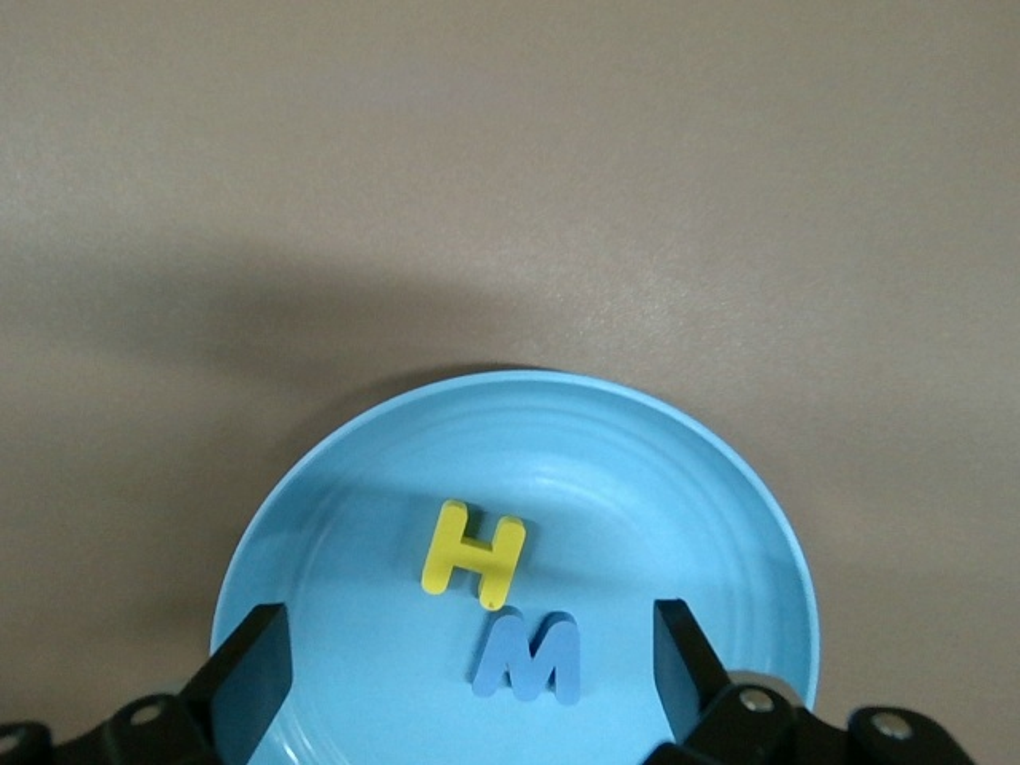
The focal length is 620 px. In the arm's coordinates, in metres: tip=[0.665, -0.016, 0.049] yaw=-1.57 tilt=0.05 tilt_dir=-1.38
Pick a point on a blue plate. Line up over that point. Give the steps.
Blue plate: at (639, 509)
Spot straight below the gripper: (473, 550)
Gap right in the image ≈ 0.058 m
Gap up in the image ≈ 0.010 m
Image right, in the arm's axes = (cos(yaw), sin(yaw)) = (cos(-1.57), sin(-1.57)) = (0.001, -1.000)
Image up, in the arm's axes = (-sin(yaw), cos(yaw)) = (1.000, 0.001)
Move = gap right × image right + gap up × image up = 0.058 × (0.001, -1.000) + 0.010 × (1.000, 0.001) = (0.010, -0.058) m
Target = tip + move = (0.665, -0.016) + (0.010, -0.058) = (0.675, -0.074) m
Length of the move = √(0.010² + (-0.058)²) = 0.059 m
Lined up already (within 0.02 m)? 0.059 ≥ 0.02, so no
